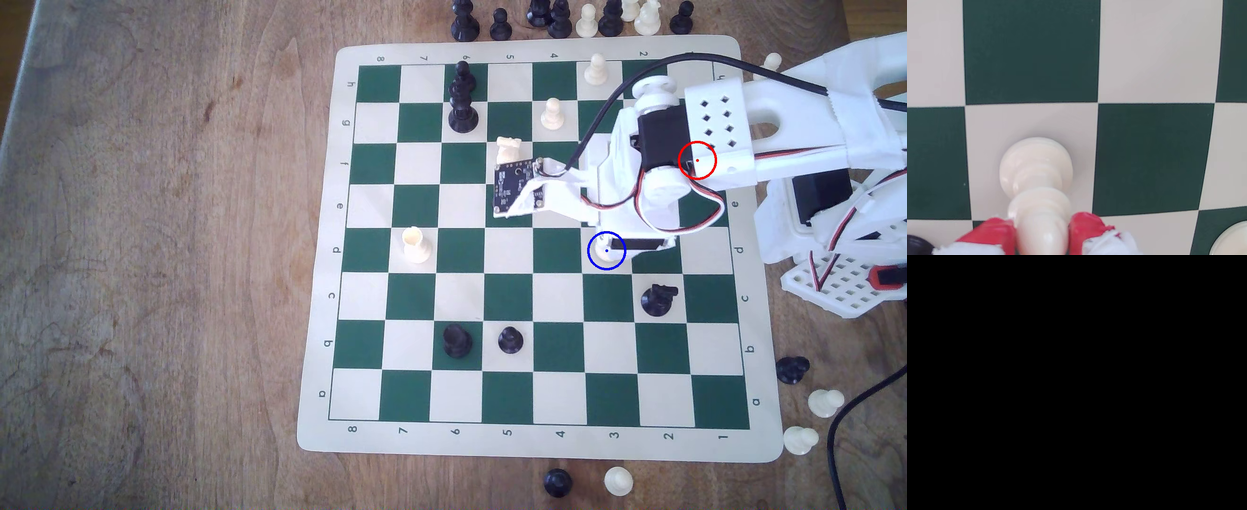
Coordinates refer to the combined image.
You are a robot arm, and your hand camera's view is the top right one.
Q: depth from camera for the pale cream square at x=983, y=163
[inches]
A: It's roughly 5.4 inches from the lens.
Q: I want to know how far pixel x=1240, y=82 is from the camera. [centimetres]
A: I'd estimate 13.9 centimetres.
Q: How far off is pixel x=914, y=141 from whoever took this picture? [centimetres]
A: It's roughly 13.2 centimetres from the lens.
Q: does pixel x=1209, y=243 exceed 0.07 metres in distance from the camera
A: yes
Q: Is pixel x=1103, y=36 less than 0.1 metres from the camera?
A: no
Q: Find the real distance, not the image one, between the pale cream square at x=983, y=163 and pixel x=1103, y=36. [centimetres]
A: About 5.0 centimetres.
